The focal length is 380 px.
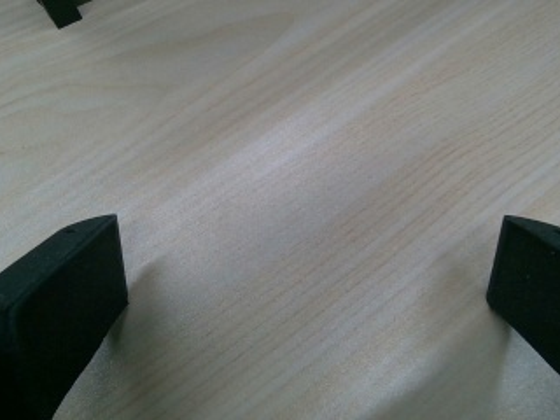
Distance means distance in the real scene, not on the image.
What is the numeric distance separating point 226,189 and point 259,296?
0.041m

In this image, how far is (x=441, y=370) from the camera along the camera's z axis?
0.383ft

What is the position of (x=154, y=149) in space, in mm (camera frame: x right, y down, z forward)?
(-49, -23, 146)

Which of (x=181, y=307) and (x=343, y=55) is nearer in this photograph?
(x=181, y=307)

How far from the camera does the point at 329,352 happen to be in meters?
0.118

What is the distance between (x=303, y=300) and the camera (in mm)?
123

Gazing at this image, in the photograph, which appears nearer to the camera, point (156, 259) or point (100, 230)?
point (100, 230)

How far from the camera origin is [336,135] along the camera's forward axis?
152mm

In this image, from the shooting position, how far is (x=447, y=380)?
0.116m

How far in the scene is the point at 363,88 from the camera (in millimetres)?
163

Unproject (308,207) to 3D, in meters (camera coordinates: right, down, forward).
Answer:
(0.010, -0.001, 0.137)

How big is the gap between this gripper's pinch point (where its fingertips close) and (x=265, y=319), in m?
0.030

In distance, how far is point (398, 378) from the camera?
116 mm

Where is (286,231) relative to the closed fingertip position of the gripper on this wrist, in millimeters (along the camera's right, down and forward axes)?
(-5, 0, 19)

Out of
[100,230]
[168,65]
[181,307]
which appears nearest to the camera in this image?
[100,230]

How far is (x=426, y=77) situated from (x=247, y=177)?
0.092 m

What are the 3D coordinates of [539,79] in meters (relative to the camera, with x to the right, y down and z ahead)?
(0.115, -0.058, 0.169)

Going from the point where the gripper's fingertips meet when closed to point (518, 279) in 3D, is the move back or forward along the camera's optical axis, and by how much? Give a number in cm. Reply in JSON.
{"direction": "back", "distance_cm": 2.5}

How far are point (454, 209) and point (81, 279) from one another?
12.3 centimetres

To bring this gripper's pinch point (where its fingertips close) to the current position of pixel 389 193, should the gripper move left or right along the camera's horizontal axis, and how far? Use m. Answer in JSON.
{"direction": "right", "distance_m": 0.033}

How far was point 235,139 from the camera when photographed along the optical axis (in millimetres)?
150

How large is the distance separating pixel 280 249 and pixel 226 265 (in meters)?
0.019

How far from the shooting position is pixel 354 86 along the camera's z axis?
16.3 cm

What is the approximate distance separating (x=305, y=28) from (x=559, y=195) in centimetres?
12.8

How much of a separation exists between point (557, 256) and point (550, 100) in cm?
11.9

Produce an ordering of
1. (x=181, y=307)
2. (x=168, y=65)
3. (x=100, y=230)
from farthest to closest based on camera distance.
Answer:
(x=168, y=65)
(x=181, y=307)
(x=100, y=230)

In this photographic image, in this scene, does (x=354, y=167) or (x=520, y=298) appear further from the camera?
(x=354, y=167)
